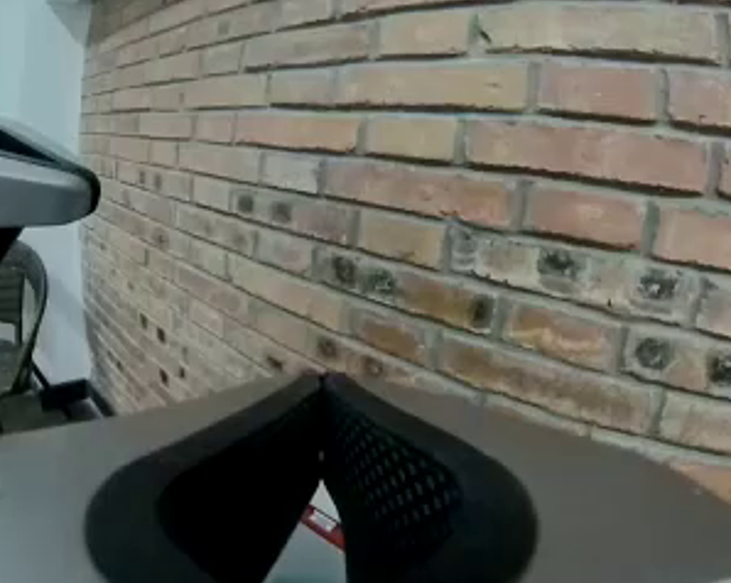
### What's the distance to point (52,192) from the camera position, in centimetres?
12.8 centimetres

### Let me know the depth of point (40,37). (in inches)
27.6 inches

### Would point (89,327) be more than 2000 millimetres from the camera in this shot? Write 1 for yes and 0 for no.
0

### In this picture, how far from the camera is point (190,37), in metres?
0.542 metres

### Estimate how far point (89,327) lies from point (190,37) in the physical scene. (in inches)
42.0 inches

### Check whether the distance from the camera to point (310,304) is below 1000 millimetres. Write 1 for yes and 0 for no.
1

